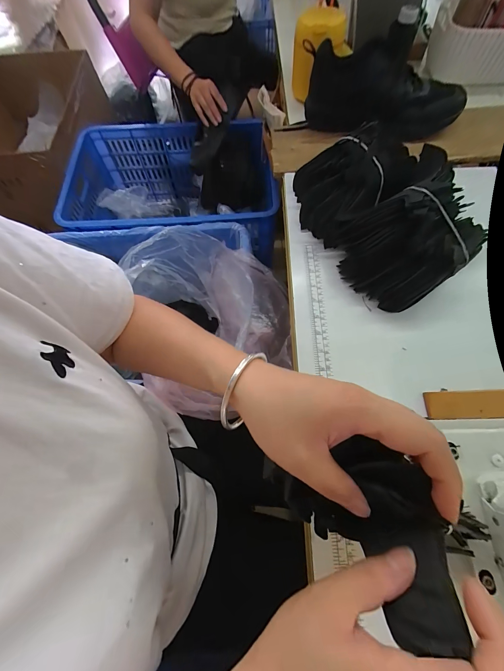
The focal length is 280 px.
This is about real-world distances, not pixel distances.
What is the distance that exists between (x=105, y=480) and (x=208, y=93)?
859mm

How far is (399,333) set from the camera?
0.377 metres

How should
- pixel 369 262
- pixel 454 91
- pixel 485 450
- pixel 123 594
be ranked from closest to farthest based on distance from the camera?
pixel 123 594 < pixel 485 450 < pixel 369 262 < pixel 454 91

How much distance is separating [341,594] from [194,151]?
0.970 metres

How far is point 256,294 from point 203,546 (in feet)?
1.416

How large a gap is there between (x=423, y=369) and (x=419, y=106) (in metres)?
0.457

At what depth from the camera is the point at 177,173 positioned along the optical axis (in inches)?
39.88

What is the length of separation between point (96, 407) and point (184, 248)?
0.380 metres

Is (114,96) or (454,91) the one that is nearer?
(454,91)

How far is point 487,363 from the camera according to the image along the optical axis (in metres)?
0.349

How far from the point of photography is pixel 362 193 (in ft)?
1.294

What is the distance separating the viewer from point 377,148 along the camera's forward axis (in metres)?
0.411

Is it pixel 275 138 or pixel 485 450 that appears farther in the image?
pixel 275 138

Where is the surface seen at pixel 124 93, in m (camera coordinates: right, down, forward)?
(-0.630, -1.195, 1.377)

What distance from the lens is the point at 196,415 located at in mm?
453

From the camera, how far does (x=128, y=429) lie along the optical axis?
220 mm

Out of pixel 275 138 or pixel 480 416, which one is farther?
pixel 275 138

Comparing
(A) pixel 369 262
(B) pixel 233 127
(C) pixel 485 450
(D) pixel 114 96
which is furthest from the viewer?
(D) pixel 114 96

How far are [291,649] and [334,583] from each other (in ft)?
0.124

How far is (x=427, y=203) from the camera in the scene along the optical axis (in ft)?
1.111

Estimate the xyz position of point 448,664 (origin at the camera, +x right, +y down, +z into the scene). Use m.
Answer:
(0.083, 0.138, 0.117)

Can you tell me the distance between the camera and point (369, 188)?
1.295 ft

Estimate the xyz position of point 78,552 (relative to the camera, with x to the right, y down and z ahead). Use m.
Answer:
(-0.106, 0.134, 0.171)
